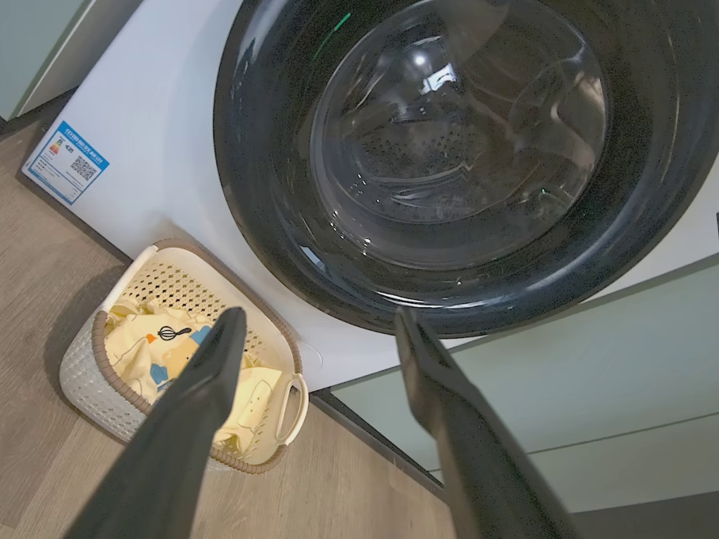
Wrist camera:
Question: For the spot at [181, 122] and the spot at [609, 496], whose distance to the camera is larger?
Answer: the spot at [609, 496]

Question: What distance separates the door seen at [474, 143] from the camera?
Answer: roughly 17.2 in

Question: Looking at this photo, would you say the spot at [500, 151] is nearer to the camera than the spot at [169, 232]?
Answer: yes

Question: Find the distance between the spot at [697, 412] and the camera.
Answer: roughly 28.9 in

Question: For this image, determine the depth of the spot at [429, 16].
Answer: roughly 13.6 in

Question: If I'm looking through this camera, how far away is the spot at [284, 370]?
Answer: roughly 23.6 in

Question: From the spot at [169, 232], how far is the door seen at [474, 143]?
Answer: roughly 16.2 in

